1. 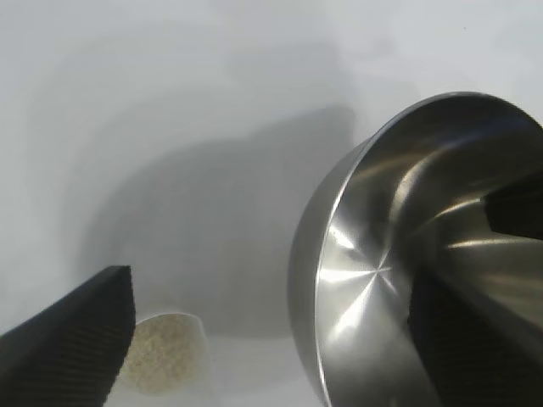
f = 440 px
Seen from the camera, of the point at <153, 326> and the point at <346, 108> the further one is the point at <346, 108>.
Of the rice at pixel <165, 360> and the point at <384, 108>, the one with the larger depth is the point at <384, 108>.
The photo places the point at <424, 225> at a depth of 13.1 inches.
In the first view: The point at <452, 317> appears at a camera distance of 3.9 inches.
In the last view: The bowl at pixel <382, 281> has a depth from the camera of 13.4 inches.
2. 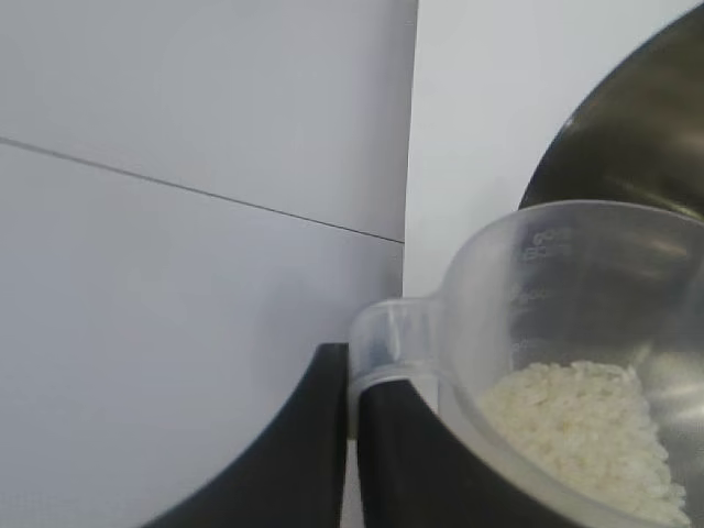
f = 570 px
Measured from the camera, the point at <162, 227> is 18.0 inches away.
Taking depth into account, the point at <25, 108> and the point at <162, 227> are 5.1 inches apart.
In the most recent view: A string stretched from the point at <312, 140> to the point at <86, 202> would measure 8.5 inches.
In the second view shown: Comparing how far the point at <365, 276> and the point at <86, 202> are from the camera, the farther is the point at <365, 276>.
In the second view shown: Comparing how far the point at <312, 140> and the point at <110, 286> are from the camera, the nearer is the point at <110, 286>.
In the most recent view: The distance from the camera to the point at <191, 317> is 17.7 inches.
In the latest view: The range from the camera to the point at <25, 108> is 16.8 inches.
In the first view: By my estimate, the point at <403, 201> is 12.8 inches from the camera.
